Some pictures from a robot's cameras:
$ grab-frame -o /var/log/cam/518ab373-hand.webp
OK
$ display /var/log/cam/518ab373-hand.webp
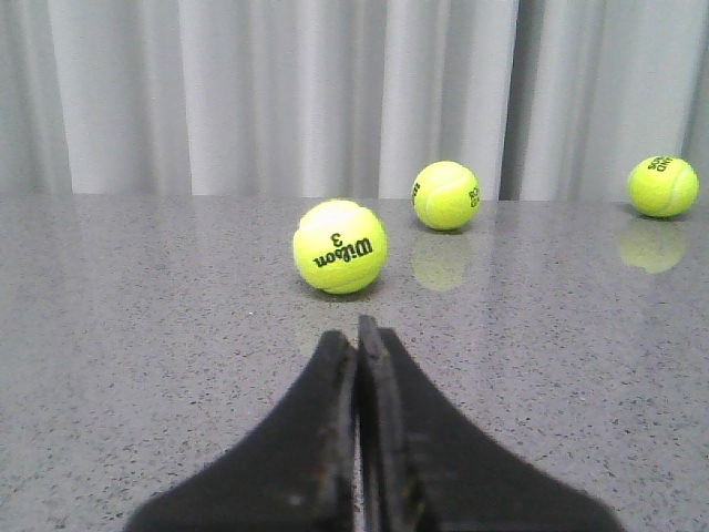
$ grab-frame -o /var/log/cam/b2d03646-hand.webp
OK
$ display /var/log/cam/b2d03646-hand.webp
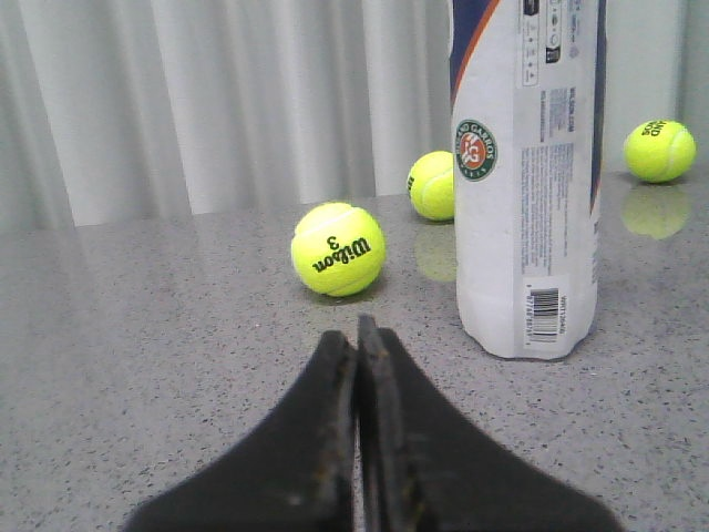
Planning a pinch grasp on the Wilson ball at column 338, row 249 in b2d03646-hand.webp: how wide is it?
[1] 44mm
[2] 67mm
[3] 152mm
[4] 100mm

[2] 67mm

